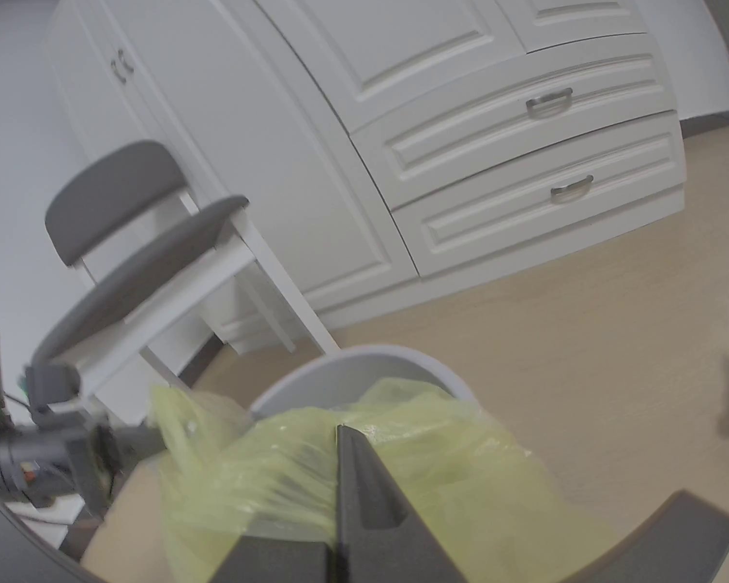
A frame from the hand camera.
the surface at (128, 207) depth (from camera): 43.5 centimeters
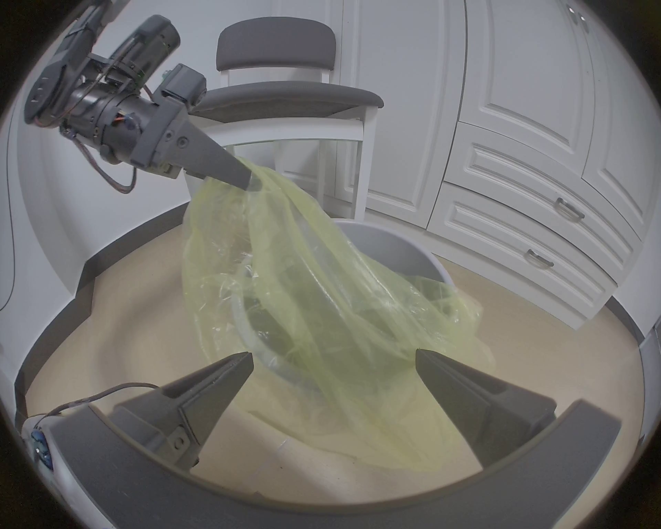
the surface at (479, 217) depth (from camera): 44.2 centimeters
